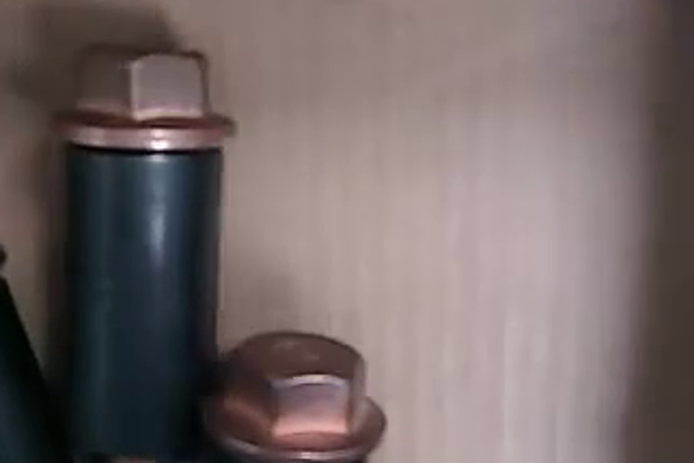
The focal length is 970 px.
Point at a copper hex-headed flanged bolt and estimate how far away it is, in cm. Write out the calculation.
Location: (143, 97)
Endpoints: (146, 50), (146, 149)
Span in pixels = 149 - 50 = 99 px
Real span ~ 1.2 cm
Depth = focal length * real span / span in pixels = 970 * 1.2 / 99 = 11.8 cm
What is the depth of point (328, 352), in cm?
11.8
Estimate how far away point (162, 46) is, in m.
0.134
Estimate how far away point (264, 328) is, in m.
0.147
